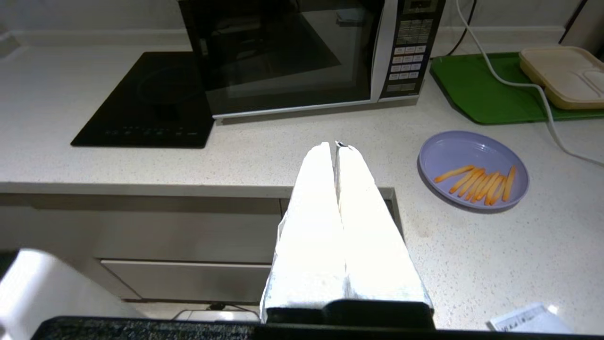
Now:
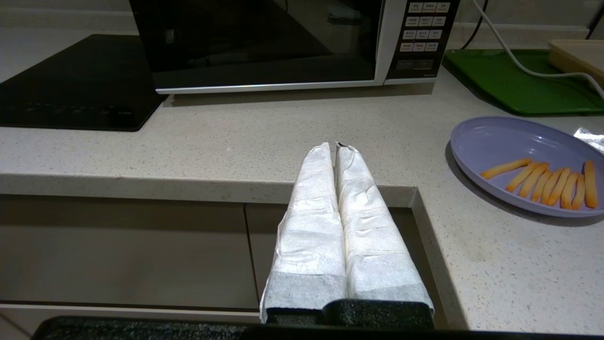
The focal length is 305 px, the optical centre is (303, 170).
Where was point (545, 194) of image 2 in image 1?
[476, 193]
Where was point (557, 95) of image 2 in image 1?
[514, 104]
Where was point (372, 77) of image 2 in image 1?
[368, 97]
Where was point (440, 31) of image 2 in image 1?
[419, 65]
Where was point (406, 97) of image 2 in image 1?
[396, 109]
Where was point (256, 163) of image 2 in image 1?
[287, 171]
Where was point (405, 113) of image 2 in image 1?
[393, 125]
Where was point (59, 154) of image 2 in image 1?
[158, 169]
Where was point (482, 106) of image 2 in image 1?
[453, 116]
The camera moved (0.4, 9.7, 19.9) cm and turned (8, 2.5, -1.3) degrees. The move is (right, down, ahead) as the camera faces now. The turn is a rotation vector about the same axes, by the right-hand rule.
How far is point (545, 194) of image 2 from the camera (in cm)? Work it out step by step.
In image 1: (476, 193)
Lens distortion: small
Corrected for the turn = (476, 193) rotated by (-8, -2.5, 1.3) degrees = (461, 239)
Shift in x = 461 - 545 = -84 px
Pixels from centre = 461 - 303 = 158 px
Depth = (focal length × move right - pixels from centre × move ahead) / shift = (305 × 0.4 - 158 × 19.9) / (-84) = (122 - 3144.2) / (-84) = -3022.2 / (-84) = 36.0 cm
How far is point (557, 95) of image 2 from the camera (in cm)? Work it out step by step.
In image 1: (514, 104)
Lens distortion: small
Corrected for the turn = (514, 104) rotated by (-8, -2.5, 1.3) degrees = (492, 153)
Shift in x = 492 - 557 = -65 px
Pixels from centre = 492 - 303 = 189 px
Depth = (focal length × move right - pixels from centre × move ahead) / shift = (305 × 0.4 - 189 × 19.9) / (-65) = (122 - 3761.1) / (-65) = -3639.1 / (-65) = 56.0 cm
